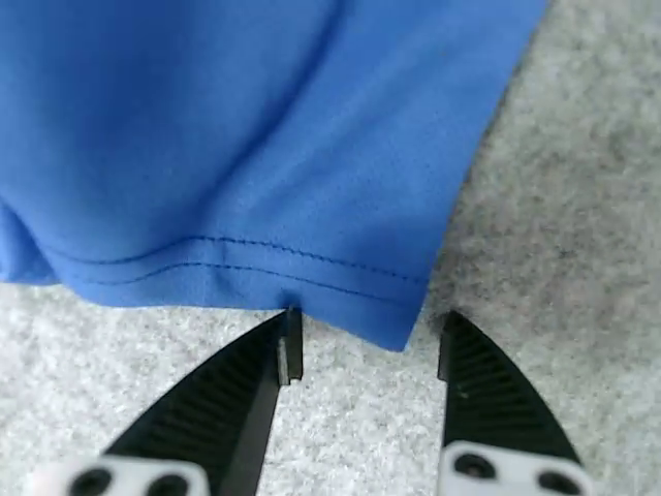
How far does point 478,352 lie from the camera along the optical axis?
105 mm

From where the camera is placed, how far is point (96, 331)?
13.1 centimetres

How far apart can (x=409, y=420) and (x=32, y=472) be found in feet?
0.40

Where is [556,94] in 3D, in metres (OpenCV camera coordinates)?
(0.050, -0.032, 0.101)

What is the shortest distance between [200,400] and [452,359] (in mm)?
54

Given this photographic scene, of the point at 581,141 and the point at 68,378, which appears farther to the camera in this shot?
the point at 68,378

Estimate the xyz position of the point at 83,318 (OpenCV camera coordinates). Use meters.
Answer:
(-0.065, 0.021, 0.130)

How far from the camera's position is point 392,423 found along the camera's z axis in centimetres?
13.3

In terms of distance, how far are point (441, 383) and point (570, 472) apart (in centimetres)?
5.4

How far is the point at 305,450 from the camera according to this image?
0.14 meters

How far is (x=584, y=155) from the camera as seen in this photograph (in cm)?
10.5

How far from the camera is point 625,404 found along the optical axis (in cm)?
12.5

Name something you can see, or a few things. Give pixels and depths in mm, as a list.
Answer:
- stitched hem (239, 253): 115 mm

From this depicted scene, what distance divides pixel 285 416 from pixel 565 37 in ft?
0.38

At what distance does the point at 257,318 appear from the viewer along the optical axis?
0.12m

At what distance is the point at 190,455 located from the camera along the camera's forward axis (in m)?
0.08

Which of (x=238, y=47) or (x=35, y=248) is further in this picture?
(x=35, y=248)

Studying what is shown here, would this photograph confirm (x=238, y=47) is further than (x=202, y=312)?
No
